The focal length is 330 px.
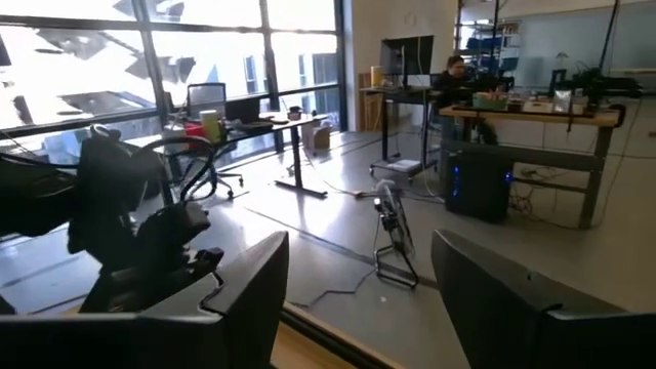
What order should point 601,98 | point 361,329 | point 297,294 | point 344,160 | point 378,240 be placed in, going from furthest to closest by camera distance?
point 344,160 → point 601,98 → point 378,240 → point 297,294 → point 361,329

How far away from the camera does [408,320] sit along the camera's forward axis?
5.667 feet

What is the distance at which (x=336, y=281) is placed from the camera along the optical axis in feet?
6.805

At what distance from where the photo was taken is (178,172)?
11.392 feet

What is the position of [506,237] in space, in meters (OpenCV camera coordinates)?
(1.282, 0.394, 2.467)

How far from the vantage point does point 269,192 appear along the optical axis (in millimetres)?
3520

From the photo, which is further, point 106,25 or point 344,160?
point 344,160

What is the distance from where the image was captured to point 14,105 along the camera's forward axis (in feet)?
9.002

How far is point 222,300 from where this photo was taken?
0.062m

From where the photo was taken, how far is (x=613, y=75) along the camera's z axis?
3484 mm

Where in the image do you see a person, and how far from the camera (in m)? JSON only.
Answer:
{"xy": [451, 76], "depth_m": 3.573}

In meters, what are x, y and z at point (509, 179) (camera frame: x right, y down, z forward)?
(1.373, -0.036, 2.597)

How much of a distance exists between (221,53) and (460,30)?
2918 millimetres

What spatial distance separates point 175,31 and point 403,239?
321.5cm

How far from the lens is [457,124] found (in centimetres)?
323.1

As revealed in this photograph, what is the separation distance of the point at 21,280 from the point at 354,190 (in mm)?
2661

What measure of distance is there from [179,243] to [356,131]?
5.344 m

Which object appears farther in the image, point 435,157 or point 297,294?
point 435,157
